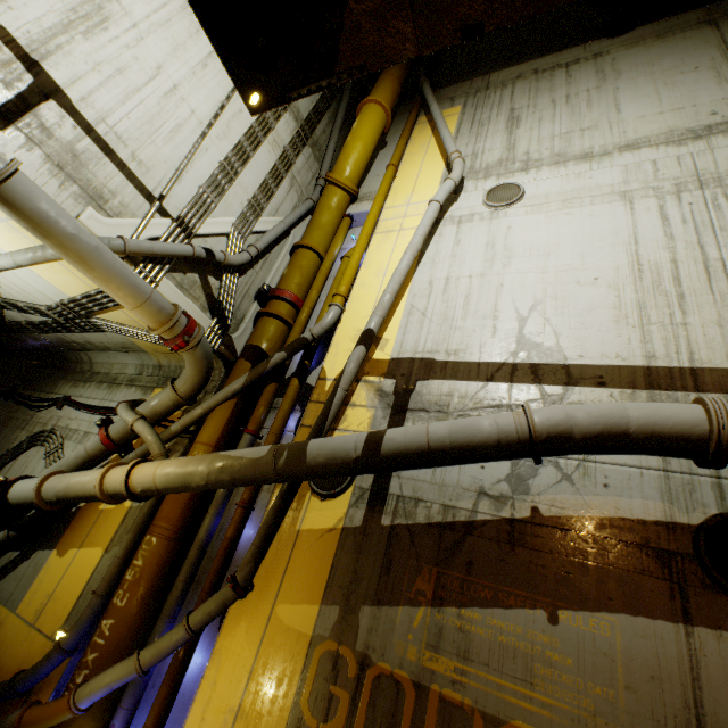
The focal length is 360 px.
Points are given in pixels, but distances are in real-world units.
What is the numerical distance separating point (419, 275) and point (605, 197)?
3608 mm

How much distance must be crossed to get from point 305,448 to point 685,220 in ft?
22.4

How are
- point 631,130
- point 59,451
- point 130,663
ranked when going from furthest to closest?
point 59,451
point 631,130
point 130,663

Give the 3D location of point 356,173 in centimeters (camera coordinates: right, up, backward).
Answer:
(-19, 484, -924)

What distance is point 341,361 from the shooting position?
6777 millimetres

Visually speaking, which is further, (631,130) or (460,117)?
(460,117)

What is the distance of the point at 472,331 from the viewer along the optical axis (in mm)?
6070

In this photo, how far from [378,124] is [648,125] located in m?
5.89

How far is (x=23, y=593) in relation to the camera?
21.2 feet

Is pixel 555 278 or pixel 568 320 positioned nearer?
pixel 568 320

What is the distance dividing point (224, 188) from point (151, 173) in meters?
1.48

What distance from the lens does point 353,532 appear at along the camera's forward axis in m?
4.94

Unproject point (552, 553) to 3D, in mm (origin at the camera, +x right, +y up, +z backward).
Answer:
(2081, -2093, -4023)

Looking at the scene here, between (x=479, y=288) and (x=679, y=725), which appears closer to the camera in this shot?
(x=679, y=725)

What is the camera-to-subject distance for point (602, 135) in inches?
301

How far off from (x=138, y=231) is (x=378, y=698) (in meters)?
7.15

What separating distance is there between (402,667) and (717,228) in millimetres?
7421

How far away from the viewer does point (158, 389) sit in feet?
27.4

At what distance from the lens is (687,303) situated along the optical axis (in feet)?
16.5

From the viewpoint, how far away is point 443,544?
14.7ft

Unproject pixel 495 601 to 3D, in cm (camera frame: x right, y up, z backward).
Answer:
(143, -259, -397)

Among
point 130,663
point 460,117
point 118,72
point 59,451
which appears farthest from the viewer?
point 460,117

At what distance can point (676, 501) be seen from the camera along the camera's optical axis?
389cm
